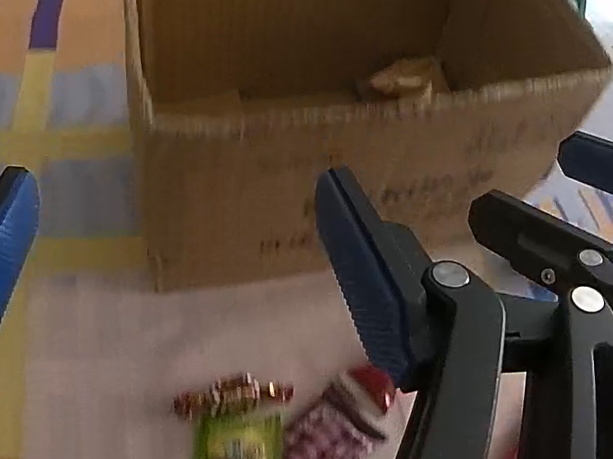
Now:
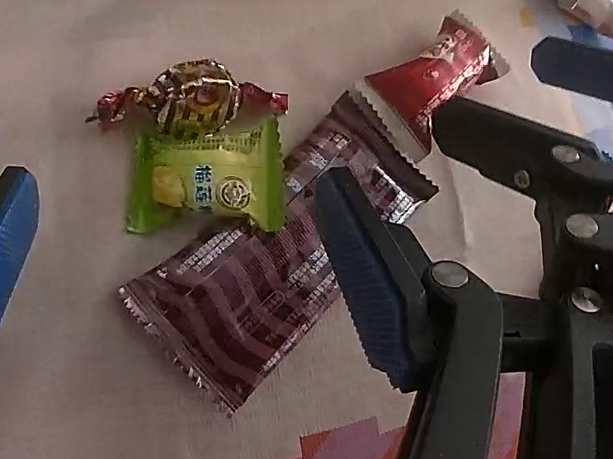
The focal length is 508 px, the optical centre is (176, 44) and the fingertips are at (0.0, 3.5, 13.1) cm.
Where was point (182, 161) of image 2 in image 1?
[225, 436]
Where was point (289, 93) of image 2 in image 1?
[295, 387]
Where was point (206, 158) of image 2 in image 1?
[239, 434]
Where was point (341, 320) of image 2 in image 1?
out of view
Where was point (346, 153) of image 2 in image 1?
[328, 419]
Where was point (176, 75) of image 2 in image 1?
[221, 386]
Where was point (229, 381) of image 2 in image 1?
out of view
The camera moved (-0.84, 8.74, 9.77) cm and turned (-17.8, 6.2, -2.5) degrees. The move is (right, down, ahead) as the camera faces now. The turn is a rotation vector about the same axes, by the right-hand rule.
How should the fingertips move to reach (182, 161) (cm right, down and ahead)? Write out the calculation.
Same point in image 1: (225, 436)
Lens distortion: too large to triangulate
Estimated depth ≈ 13.7 cm
Right of the camera = (x − centre x) × depth ÷ focal length = (182 − 176) × 13.7 ÷ 508 = 0.2 cm
Down from the camera = (y − centre y) × depth ÷ focal length = (161 − 44) × 13.7 ÷ 508 = 3.2 cm
From the fingertips = (right, down, depth) − fingertips = (0.2, 3.2, 13.7) − (0.0, 3.5, 13.1) = (0.2, -0.3, 0.6) cm
Would the fingertips close on that exact spot? maybe
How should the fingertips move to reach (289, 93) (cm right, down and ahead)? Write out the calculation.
Same point in image 1: (295, 387)
Lens distortion: too large to triangulate
Estimated depth ≈ 16.8 cm
Right of the camera = (x − centre x) × depth ÷ focal length = (289 − 176) × 16.8 ÷ 508 = 3.7 cm
Down from the camera = (y − centre y) × depth ÷ focal length = (93 − 44) × 16.8 ÷ 508 = 1.6 cm
From the fingertips = (right, down, depth) − fingertips = (3.7, 1.6, 16.8) − (0.0, 3.5, 13.1) = (3.7, -1.9, 3.7) cm
Would the fingertips close on that exact spot? no
